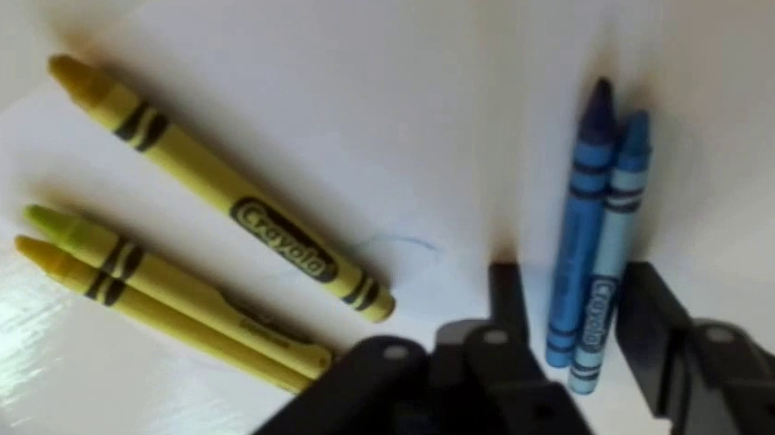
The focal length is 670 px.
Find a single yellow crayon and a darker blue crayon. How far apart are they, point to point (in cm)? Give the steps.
Single yellow crayon: at (213, 183), depth ≈ 13.6 cm
Darker blue crayon: at (578, 242), depth ≈ 15.4 cm
Offset across the image ≈ 7.8 cm
Depth offset = 15.4 - 13.6 = 1.8 cm
Distance = √(offset across the image² + depth offset²) = √(7.8² + 1.8²) = 8.0 cm
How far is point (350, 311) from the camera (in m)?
0.173
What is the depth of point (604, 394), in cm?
20.5
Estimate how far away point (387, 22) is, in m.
0.125
